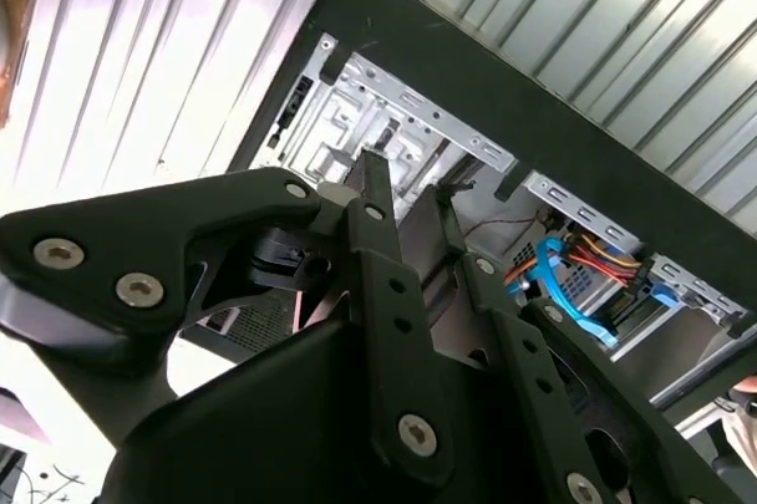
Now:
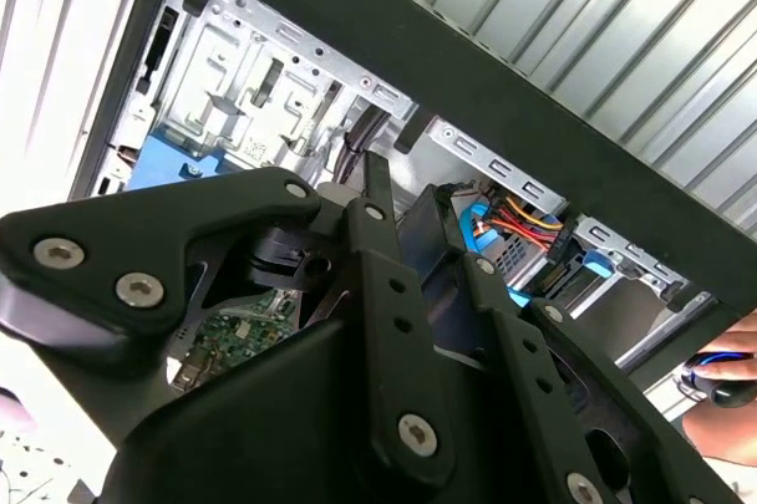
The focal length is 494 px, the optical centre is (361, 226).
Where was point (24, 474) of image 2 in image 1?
[44, 476]
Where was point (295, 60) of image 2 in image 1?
[410, 120]
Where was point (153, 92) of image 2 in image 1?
[281, 147]
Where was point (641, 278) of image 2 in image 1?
[703, 307]
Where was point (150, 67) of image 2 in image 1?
[281, 126]
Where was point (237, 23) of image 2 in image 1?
[362, 88]
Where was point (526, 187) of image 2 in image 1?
[608, 230]
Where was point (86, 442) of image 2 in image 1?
on the gripper
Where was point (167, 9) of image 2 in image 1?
[303, 77]
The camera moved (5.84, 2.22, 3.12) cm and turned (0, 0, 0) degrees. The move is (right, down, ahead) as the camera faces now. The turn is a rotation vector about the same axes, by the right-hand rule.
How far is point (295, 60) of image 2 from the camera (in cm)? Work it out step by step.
In image 1: (410, 120)
Lens distortion: small
With the camera's turn undone = (410, 120) rotated by (0, 0, 0) degrees = (410, 120)
Disparity in x = 410 - 295 = 115 px
Pixels from centre = 410 - 361 = 49 px
Depth = (focal length * move right - pixels from centre * move ahead) / disparity = (494 * 5.84 - 49 * 3.12) / 115 = (2884.96 - 152.88) / 115 = 2732.08 / 115 = 23.8 cm
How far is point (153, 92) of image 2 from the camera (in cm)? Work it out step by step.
In image 1: (281, 147)
Lens distortion: small
With the camera's turn undone = (281, 147) rotated by (0, 0, 0) degrees = (281, 147)
Disparity in x = 281 - 153 = 128 px
Pixels from centre = 281 - 361 = -80 px
Depth = (focal length * move right - pixels from centre * move ahead) / disparity = (494 * 5.84 - (-80) * 3.12) / 128 = (2884.96 - (-249.6)) / 128 = 3134.56 / 128 = 24.5 cm
